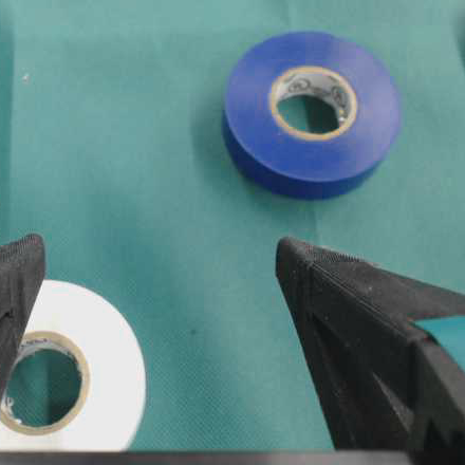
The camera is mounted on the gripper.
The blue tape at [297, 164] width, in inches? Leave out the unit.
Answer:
2.9
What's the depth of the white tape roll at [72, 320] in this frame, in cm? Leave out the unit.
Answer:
24.8
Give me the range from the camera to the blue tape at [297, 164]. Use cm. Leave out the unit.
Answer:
27.3
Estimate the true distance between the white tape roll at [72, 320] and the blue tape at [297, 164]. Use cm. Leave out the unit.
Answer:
11.0
